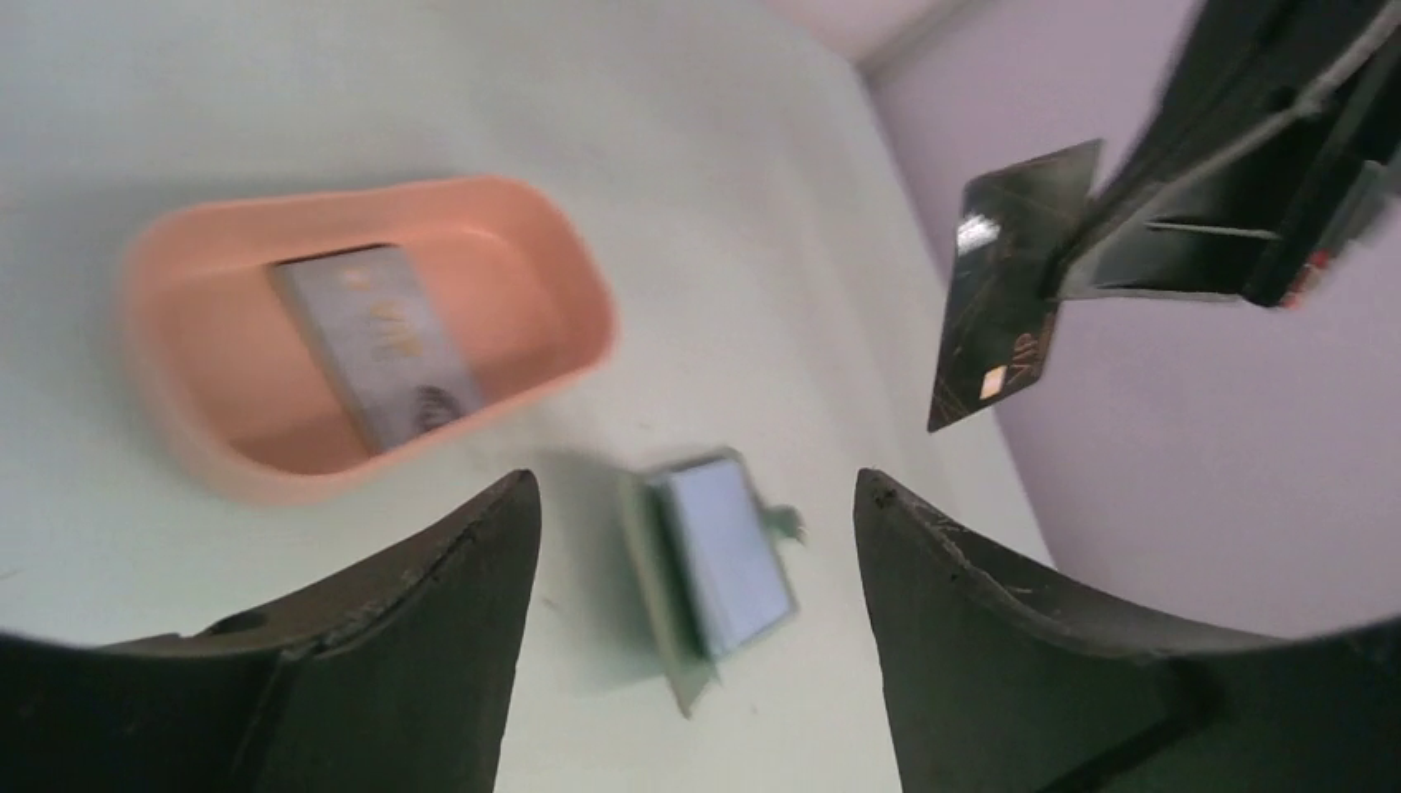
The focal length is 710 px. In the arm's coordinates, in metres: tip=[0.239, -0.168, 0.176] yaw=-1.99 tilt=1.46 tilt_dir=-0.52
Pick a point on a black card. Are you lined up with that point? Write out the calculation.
Black card: at (1023, 202)
Going straight down, the gripper lands at: (376, 625)
Error right in the image ~ 0.063 m
Error up in the image ~ 0.080 m
Image right, in the arm's axes = (cos(yaw), sin(yaw)) = (cos(-1.99), sin(-1.99)) = (-0.407, -0.913)
Image up, in the arm's axes = (-sin(yaw), cos(yaw)) = (0.913, -0.407)
Move = error right * image right + error up * image up = 0.063 * (-0.407, -0.913) + 0.080 * (0.913, -0.407) = (0.047, -0.090) m
New position = tip + move = (0.239, -0.168) + (0.047, -0.090) = (0.286, -0.258) m
Length of the move = sqrt(0.047**2 + (-0.090)**2) = 0.102 m
Lined up (within 0.02 m)? 0.102 >= 0.02, so no
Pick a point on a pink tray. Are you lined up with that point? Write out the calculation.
Pink tray: at (250, 413)
Going straight down, the gripper lands at: (376, 625)
Error right in the image ~ -0.061 m
Error up in the image ~ 0.064 m
Image right, in the arm's axes = (cos(yaw), sin(yaw)) = (cos(-1.99), sin(-1.99)) = (-0.407, -0.913)
Image up, in the arm's axes = (-sin(yaw), cos(yaw)) = (0.913, -0.407)
Move = error right * image right + error up * image up = -0.061 * (-0.407, -0.913) + 0.064 * (0.913, -0.407) = (0.083, 0.030) m
New position = tip + move = (0.239, -0.168) + (0.083, 0.030) = (0.322, -0.138) m
Length of the move = sqrt(0.083**2 + 0.030**2) = 0.088 m
Lined up (within 0.02 m)? 0.088 >= 0.02, so no
